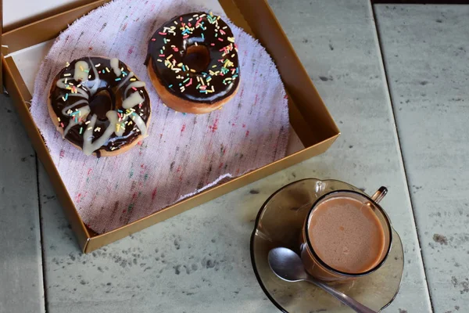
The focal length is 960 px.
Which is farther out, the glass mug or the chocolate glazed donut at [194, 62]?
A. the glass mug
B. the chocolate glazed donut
B. the chocolate glazed donut
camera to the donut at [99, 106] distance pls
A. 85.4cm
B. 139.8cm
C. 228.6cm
A. 85.4cm
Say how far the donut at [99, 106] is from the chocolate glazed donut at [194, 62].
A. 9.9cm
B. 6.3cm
A. 9.9cm
